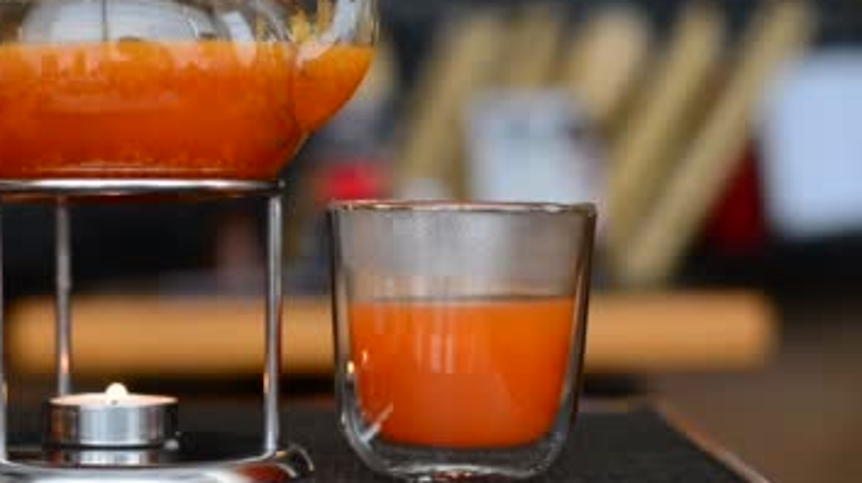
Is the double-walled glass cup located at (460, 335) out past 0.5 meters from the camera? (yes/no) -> yes
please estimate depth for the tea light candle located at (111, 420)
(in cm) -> about 97.1 centimeters
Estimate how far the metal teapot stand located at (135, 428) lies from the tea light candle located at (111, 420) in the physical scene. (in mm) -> about 8 millimeters
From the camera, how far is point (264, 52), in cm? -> about 97.4 centimeters
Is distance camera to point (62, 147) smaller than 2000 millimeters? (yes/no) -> yes
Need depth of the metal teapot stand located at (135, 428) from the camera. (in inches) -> about 38.3 inches
